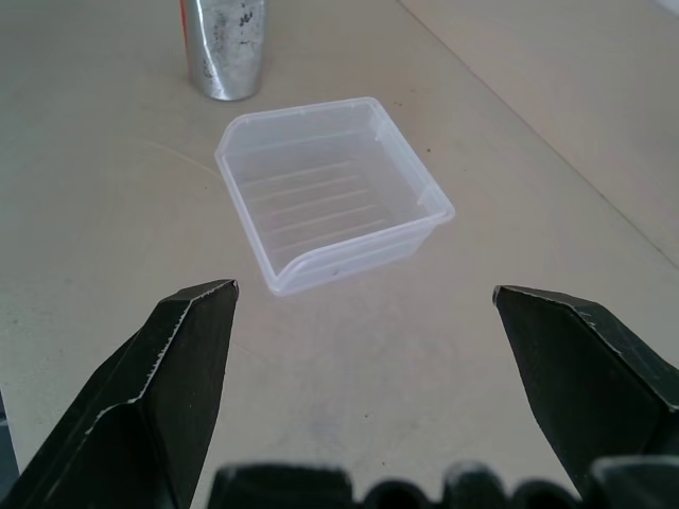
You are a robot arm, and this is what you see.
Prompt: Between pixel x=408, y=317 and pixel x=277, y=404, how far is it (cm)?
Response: 9.9 centimetres

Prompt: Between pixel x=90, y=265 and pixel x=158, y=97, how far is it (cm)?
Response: 16.1 centimetres

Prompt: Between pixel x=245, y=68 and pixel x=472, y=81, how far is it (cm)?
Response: 26.2 centimetres

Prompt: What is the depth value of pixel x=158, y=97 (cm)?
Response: 33.6 centimetres

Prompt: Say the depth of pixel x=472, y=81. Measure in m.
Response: 0.449 metres

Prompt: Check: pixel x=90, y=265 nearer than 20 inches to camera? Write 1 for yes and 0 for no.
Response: 1

